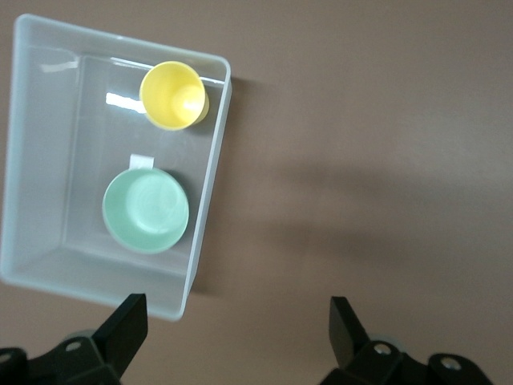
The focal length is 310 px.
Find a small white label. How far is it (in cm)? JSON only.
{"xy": [138, 160], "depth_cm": 46.4}
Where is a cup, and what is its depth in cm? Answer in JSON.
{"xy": [173, 96], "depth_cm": 43.9}
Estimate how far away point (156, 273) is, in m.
0.485
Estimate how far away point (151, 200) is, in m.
0.470
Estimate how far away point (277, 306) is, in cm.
49.2
